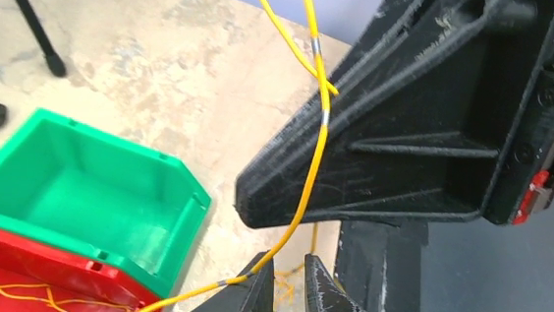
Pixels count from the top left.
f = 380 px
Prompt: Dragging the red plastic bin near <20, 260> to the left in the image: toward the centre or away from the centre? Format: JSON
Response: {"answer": "away from the centre"}

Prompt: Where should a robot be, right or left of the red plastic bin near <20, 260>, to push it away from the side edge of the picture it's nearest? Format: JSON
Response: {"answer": "left"}

